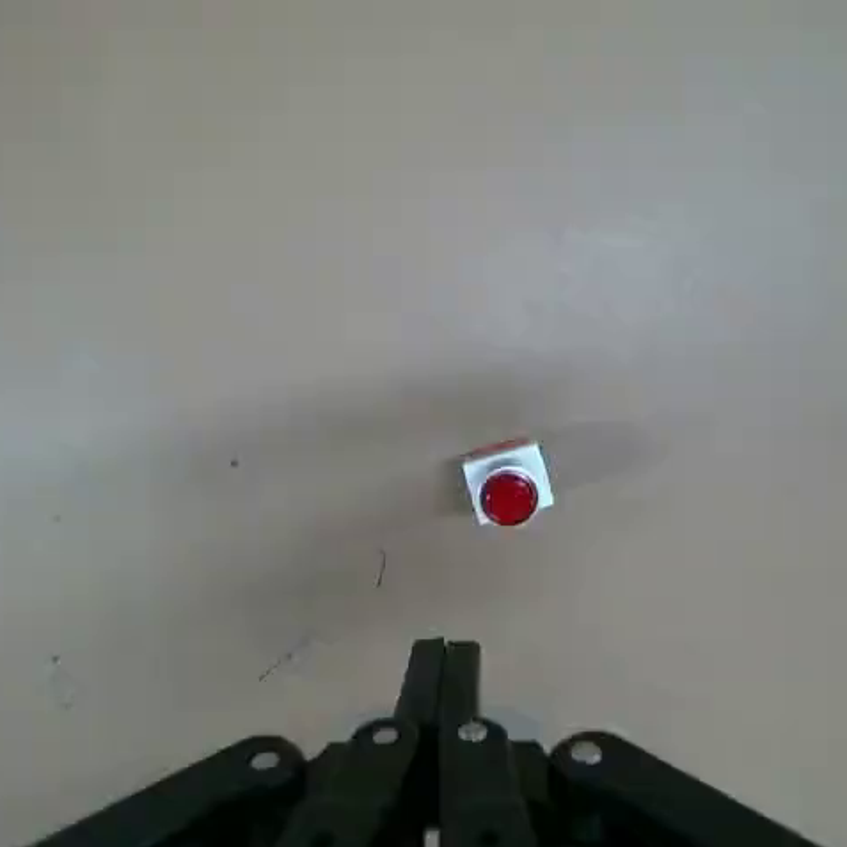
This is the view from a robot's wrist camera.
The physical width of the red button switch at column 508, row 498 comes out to 24 millimeters.
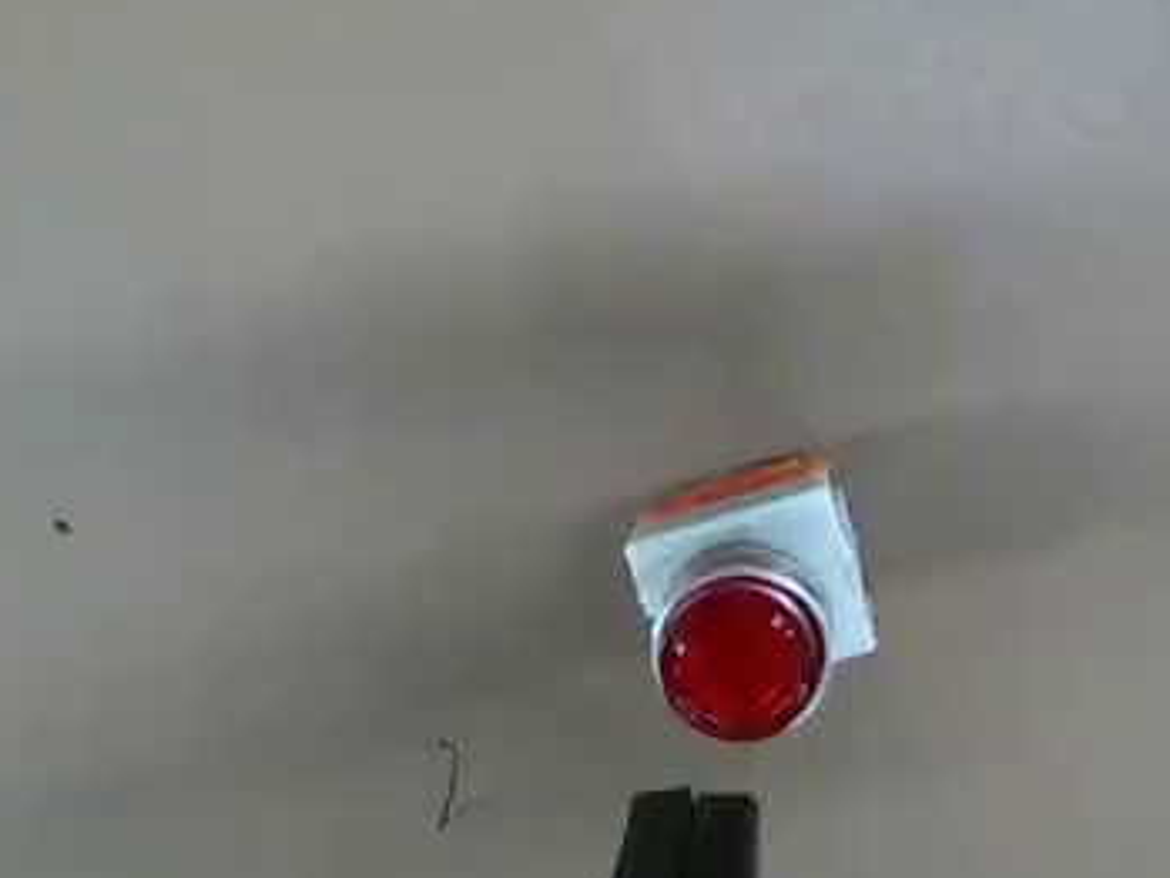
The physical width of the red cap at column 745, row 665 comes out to 25 millimeters.
